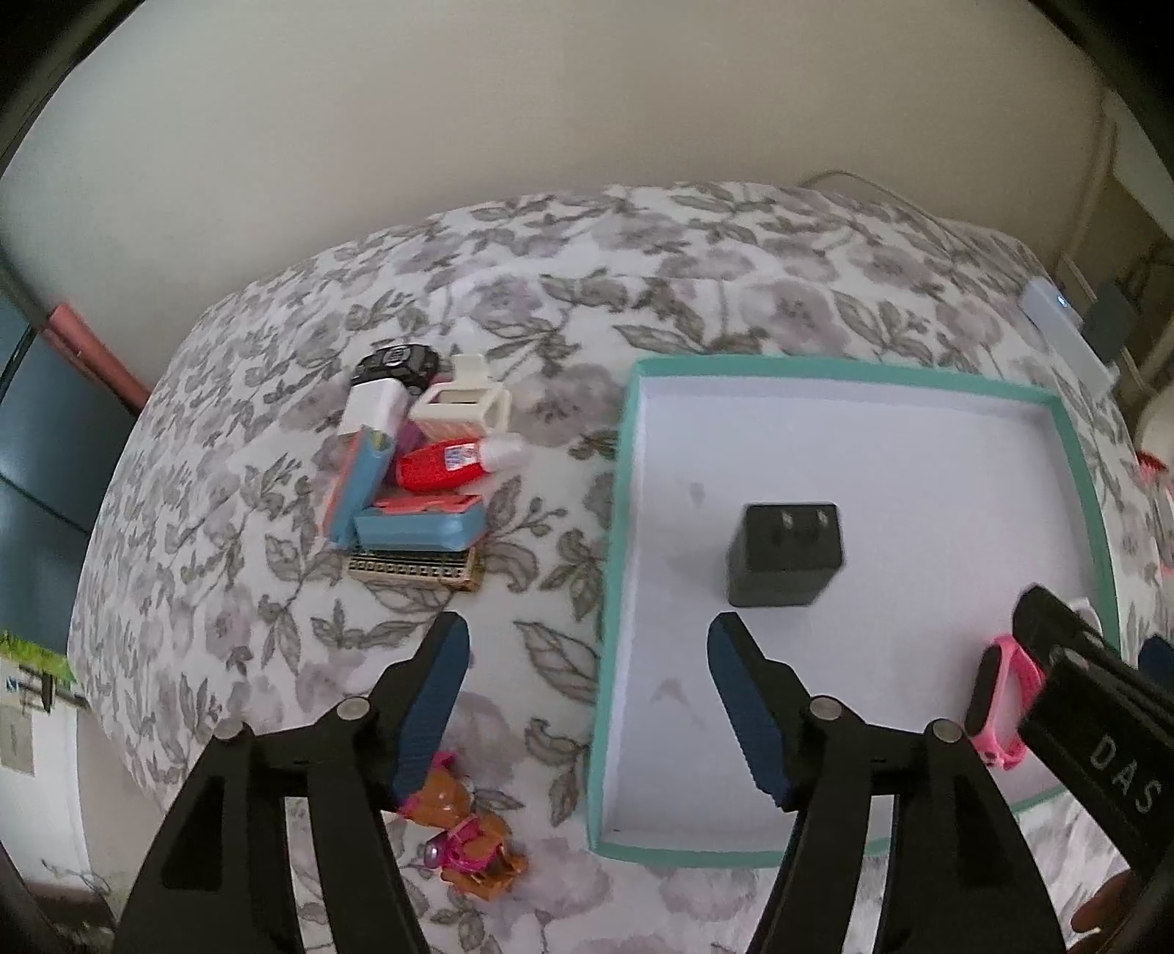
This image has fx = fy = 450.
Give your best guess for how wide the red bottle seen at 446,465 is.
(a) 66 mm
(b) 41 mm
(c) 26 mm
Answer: c
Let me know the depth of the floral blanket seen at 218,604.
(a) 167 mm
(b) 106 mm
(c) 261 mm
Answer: c
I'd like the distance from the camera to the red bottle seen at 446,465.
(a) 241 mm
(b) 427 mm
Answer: a
